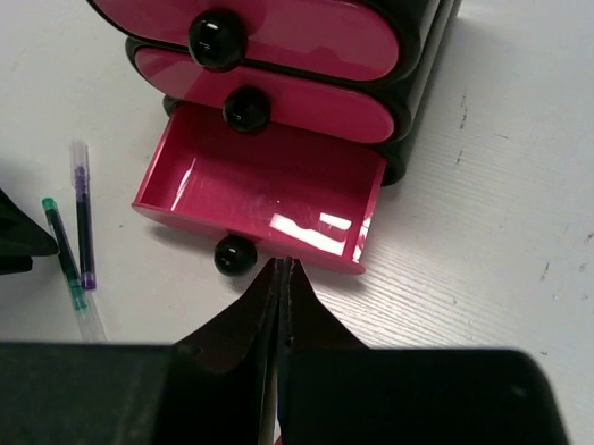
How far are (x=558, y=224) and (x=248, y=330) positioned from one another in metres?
0.301

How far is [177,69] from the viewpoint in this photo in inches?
11.39

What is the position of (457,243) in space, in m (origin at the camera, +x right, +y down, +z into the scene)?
(0.116, 0.015, 0.320)

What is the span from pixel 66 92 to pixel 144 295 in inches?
9.35

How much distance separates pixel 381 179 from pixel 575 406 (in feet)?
0.608

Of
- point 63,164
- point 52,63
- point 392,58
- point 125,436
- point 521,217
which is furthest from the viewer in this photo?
point 52,63

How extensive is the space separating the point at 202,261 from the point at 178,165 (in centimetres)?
8.1

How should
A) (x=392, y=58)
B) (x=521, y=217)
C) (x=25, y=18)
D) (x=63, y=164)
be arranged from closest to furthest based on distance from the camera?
(x=392, y=58)
(x=521, y=217)
(x=63, y=164)
(x=25, y=18)

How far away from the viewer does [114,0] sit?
0.247 m

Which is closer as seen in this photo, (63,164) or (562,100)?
(562,100)

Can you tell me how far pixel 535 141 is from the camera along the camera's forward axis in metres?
0.341

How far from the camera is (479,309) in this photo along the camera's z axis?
0.300 metres

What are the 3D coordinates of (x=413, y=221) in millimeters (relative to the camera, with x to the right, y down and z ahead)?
(88, 0, 332)

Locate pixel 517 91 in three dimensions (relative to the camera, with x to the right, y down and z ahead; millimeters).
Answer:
(181, -108, 360)

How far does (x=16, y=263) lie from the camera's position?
344 millimetres

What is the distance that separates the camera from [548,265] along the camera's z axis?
0.304 meters

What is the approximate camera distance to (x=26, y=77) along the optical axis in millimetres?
458

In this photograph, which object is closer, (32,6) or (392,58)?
(392,58)

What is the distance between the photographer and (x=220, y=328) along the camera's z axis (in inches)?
3.47

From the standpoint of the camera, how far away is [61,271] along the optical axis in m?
0.364

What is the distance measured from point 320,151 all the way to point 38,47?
0.346 meters

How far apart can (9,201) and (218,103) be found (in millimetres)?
173

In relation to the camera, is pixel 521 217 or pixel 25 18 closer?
pixel 521 217
